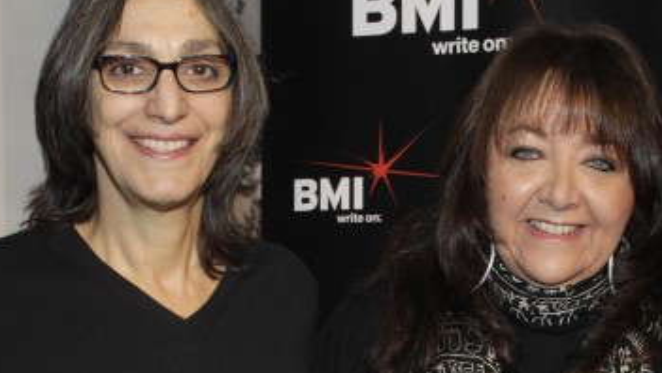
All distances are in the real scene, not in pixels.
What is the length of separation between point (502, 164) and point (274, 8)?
1.35 m

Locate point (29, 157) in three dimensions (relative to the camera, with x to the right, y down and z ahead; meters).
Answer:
(-0.99, -0.10, 4.72)

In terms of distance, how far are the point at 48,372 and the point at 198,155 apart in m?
0.44

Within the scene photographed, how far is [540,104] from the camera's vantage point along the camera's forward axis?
2.54m

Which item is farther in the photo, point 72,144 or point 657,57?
point 657,57

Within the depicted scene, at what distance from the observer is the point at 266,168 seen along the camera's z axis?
12.5 feet

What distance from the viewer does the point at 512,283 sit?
260cm

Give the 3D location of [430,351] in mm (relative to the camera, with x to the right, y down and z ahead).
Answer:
(180, 297, 2561)

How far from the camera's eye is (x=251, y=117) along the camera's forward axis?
8.37 ft

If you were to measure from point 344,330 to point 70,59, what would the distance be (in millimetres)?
734

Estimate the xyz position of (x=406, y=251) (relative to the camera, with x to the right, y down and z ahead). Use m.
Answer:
(0.15, 0.13, 2.77)

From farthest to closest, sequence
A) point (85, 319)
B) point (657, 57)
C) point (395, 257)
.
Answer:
point (657, 57) > point (395, 257) > point (85, 319)

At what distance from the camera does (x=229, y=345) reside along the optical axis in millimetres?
2392

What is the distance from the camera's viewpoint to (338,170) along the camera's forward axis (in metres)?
3.73

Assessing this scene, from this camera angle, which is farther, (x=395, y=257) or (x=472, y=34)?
(x=472, y=34)

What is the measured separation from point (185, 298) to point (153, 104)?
34 centimetres

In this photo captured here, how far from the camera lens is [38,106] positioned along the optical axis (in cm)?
248

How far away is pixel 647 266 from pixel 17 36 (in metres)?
2.74

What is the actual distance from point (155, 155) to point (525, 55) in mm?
709

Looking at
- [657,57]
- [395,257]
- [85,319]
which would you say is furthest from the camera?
[657,57]

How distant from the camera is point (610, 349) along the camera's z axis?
2.47 m

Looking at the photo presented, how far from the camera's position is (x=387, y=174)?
12.1ft
